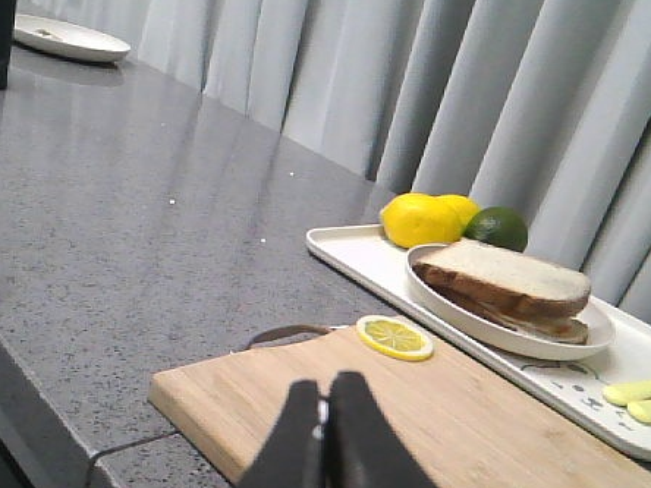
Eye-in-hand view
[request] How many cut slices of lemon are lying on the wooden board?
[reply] There is one lemon slice on the board.
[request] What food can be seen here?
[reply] A sandwich, whole yellow lemons, a dark green fruit and a lemon slice
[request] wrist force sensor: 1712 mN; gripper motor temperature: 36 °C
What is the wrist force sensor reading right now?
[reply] 1712 mN
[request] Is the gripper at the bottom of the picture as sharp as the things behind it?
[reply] No, the dark gripper at the bottom looks blurry compared with the things behind it.
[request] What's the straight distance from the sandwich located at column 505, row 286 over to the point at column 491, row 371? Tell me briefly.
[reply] Estimated: 4.0 inches.
